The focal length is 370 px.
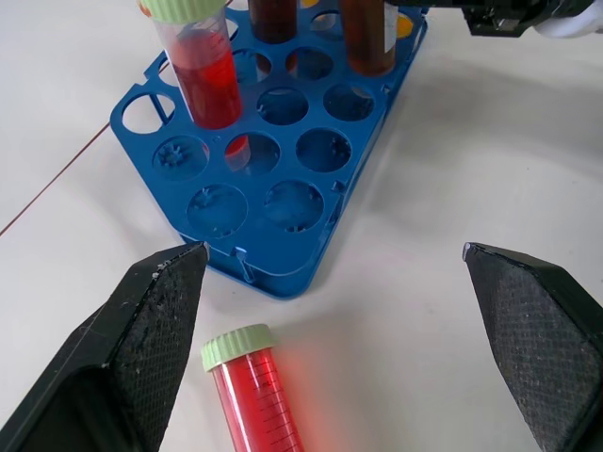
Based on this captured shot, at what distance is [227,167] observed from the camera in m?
0.178

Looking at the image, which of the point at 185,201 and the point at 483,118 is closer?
the point at 185,201

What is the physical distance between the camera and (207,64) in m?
0.153

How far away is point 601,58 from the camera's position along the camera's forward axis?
265 mm

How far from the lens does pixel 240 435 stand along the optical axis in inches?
5.87

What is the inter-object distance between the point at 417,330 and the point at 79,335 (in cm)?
16.3

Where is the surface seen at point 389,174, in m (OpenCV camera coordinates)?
(0.054, -0.032, 0.227)

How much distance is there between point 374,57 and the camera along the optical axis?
0.640 feet

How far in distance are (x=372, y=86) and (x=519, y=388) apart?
0.166m

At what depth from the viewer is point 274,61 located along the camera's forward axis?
0.207 meters

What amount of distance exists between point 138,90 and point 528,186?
0.762ft

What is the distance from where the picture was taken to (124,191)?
0.220 metres

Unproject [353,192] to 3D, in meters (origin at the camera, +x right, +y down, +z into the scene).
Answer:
(0.031, -0.021, 0.222)

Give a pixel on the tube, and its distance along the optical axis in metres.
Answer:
(252, 391), 0.155 metres

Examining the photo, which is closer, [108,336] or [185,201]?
[108,336]

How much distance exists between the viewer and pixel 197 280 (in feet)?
0.299

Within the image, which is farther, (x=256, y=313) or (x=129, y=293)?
(x=256, y=313)

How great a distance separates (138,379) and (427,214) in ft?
0.612
